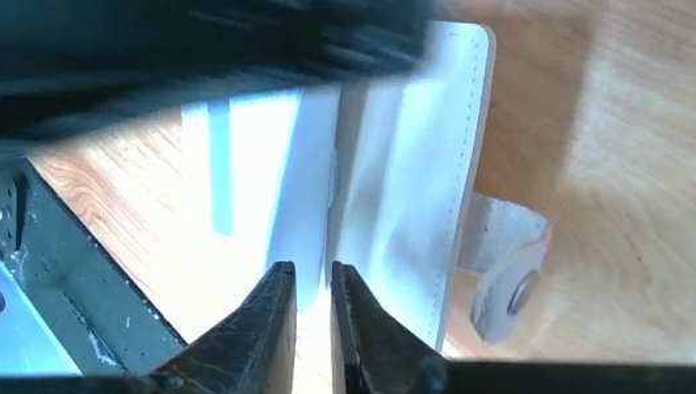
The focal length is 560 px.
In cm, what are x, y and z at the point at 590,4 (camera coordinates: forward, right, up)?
(14.5, 6.0, 4.8)

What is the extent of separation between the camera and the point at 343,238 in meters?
0.180

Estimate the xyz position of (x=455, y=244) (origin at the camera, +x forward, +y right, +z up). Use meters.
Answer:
(0.148, 0.027, -0.012)

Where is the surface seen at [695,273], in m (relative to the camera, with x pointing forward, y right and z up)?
(0.144, 0.086, -0.019)

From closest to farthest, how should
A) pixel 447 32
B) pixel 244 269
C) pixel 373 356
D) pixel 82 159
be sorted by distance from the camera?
pixel 373 356 < pixel 447 32 < pixel 244 269 < pixel 82 159

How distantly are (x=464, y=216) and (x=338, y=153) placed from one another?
4.9 centimetres

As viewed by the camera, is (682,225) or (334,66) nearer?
(334,66)

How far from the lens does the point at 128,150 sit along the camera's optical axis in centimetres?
30.0

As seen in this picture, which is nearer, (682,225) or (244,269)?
(682,225)

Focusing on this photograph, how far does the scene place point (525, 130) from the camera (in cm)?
16.2

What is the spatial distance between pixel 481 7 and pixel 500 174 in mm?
48

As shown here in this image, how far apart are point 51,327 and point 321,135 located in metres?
0.347

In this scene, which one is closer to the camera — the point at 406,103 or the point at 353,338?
the point at 353,338

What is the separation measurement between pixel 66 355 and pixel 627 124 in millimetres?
411

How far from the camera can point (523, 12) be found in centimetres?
15.5

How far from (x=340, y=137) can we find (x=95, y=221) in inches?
9.13

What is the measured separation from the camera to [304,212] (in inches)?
7.01

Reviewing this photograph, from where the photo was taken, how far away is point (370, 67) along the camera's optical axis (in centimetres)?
6.5

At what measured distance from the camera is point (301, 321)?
241 mm

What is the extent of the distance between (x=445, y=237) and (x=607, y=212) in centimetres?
4.4

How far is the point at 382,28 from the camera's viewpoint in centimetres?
6.2

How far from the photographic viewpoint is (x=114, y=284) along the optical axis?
1.125 feet

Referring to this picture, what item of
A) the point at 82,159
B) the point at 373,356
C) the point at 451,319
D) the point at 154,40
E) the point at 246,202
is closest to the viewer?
the point at 154,40
